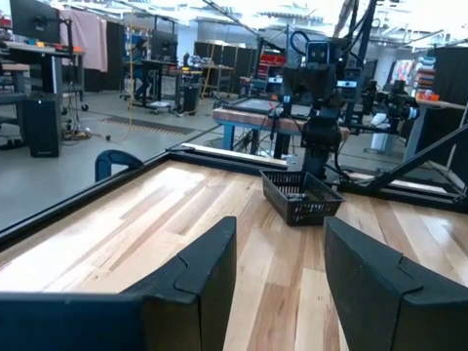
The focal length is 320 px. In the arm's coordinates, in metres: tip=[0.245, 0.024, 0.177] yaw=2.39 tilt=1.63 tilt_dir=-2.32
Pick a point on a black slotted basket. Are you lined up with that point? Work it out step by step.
Black slotted basket: pixel (303, 213)
Spot straight below the gripper: below the image
Error right in the image ≈ 0.093 m
Error up in the image ≈ 0.403 m
Image right, in the arm's axes = (cos(yaw), sin(yaw)) = (cos(2.39), sin(2.39)) = (-0.731, 0.683)
Image up, in the arm's axes = (-sin(yaw), cos(yaw)) = (-0.683, -0.731)
Move = error right × image right + error up × image up = 0.093 × (-0.731, 0.683) + 0.403 × (-0.683, -0.731) = (-0.343, -0.231) m
Goal = tip + move = (0.245, 0.024) + (-0.343, -0.231) = (-0.098, -0.207) m
Length of the move = √((-0.343)² + (-0.231)²) = 0.414 m
Lined up (within 0.02 m)? 0.414 ≥ 0.02, so no
